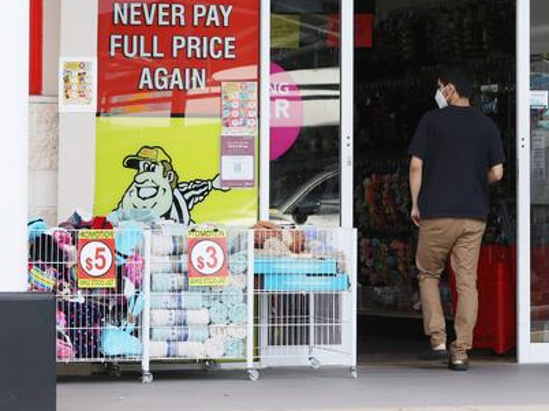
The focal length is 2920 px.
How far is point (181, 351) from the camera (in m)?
16.791
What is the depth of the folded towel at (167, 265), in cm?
1683.2
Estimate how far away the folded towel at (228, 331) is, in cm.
1690.1
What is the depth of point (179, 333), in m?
16.805
